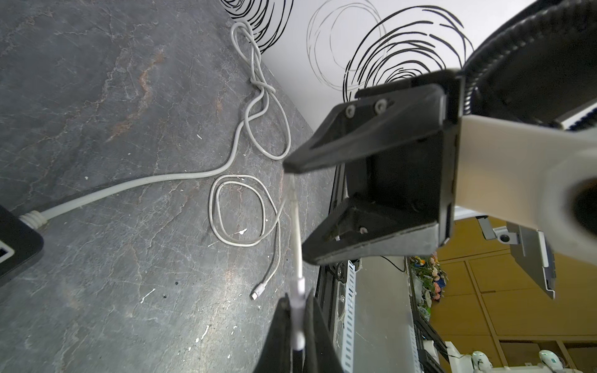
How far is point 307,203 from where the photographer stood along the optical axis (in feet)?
1.553

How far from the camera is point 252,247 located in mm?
322

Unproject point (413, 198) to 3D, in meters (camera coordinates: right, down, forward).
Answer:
(0.074, 0.006, 0.133)

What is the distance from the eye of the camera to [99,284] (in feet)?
0.608

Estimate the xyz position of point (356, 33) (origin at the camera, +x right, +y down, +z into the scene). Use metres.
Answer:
(0.149, -0.361, 0.518)

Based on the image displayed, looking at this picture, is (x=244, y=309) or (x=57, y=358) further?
(x=244, y=309)

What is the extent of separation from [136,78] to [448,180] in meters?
0.362

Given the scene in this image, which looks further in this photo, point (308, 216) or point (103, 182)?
point (308, 216)

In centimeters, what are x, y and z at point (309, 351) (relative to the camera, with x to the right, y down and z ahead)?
(0.4, 4.6, 6.3)

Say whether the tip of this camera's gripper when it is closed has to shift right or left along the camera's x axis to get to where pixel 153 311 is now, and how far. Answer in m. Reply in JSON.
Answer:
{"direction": "left", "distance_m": 0.142}

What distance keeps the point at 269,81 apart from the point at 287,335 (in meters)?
0.560

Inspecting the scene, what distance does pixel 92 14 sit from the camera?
26.2cm

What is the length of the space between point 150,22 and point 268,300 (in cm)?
43.7

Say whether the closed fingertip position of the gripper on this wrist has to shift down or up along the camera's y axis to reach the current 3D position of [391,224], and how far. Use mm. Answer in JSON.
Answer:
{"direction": "up", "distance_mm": 29}

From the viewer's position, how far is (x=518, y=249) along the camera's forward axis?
693 mm

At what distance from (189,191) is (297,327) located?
0.248 metres

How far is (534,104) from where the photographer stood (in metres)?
0.130

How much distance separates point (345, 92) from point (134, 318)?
625mm

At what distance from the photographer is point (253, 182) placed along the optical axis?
0.370m

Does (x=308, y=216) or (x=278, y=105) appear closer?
(x=308, y=216)

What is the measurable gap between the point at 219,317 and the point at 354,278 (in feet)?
1.153

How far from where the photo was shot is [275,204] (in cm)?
39.3

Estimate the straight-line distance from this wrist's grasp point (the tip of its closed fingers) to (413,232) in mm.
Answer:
75

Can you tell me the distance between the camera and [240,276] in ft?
0.950

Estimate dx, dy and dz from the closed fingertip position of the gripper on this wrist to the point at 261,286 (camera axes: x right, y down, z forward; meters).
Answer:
(-0.051, 0.081, 0.204)

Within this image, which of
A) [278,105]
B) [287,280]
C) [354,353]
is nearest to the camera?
[287,280]

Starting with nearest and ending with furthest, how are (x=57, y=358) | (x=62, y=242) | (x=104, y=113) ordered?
(x=57, y=358), (x=62, y=242), (x=104, y=113)
